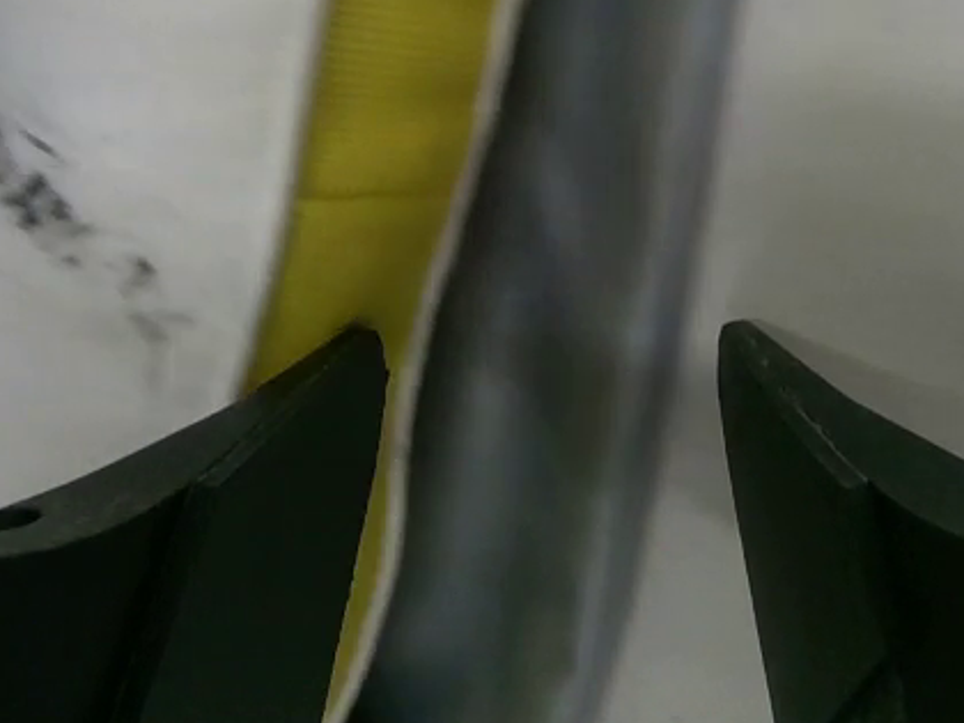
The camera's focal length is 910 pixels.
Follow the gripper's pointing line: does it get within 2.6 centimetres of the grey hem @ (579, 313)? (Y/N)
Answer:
Y
